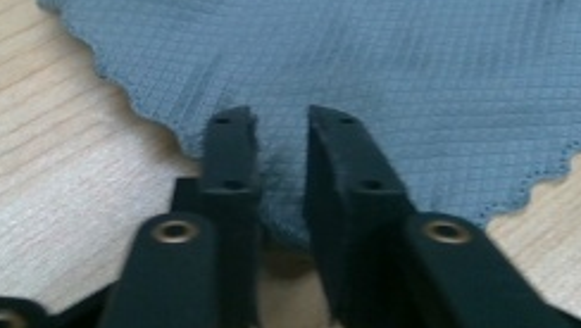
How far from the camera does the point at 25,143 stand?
0.111 metres

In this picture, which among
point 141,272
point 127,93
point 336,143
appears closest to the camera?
point 141,272

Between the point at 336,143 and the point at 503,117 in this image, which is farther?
the point at 503,117

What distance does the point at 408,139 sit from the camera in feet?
0.351

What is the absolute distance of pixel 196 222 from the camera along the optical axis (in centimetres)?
6.8

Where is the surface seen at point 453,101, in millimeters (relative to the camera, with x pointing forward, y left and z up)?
(112, -34, 13)

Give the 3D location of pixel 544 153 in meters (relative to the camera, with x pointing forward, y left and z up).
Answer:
(0.109, -0.050, 0.002)

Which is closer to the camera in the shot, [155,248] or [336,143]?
[155,248]

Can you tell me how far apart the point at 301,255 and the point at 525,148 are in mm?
50

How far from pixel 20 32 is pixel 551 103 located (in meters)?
0.125

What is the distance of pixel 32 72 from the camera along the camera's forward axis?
0.387ft

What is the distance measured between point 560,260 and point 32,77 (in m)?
0.124

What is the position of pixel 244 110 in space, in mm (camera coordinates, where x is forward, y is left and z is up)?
(96, 9, 10)

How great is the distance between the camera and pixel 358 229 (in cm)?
7.5

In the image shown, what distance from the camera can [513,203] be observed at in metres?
0.105

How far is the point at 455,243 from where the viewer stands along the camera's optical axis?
7.0 cm

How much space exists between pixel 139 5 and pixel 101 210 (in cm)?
4.7

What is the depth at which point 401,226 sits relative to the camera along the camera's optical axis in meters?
0.074

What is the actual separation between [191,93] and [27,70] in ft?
0.153

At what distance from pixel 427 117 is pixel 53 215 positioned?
81mm

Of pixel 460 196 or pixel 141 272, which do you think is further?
pixel 460 196

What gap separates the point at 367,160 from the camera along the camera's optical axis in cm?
8.1

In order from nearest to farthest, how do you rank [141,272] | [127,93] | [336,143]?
[141,272] → [336,143] → [127,93]
